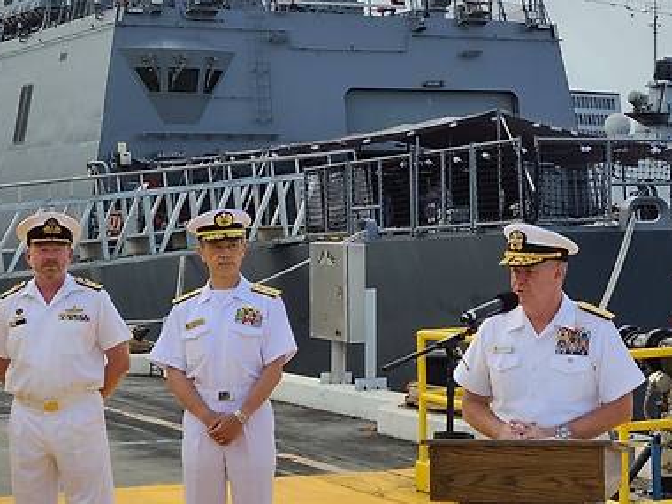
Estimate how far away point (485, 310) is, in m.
6.160
